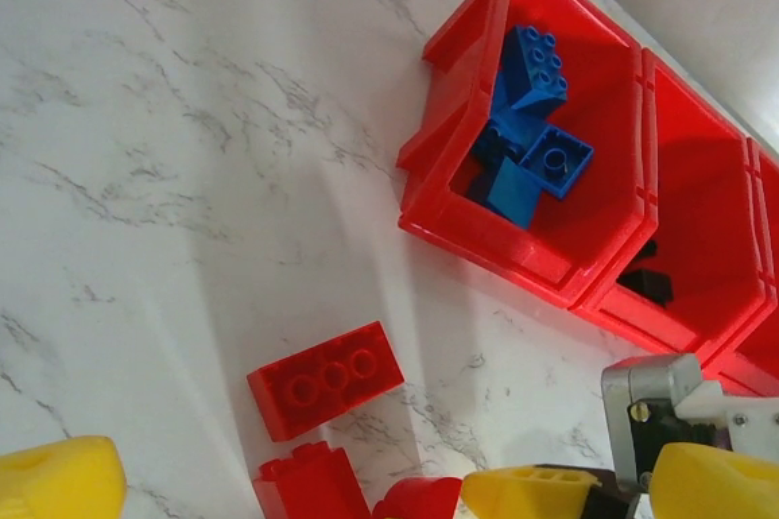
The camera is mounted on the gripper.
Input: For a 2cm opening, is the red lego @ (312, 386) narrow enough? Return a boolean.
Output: false
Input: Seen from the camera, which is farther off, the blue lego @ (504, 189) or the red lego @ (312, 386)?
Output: blue lego
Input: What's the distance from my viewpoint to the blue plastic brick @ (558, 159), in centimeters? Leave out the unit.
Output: 31.7
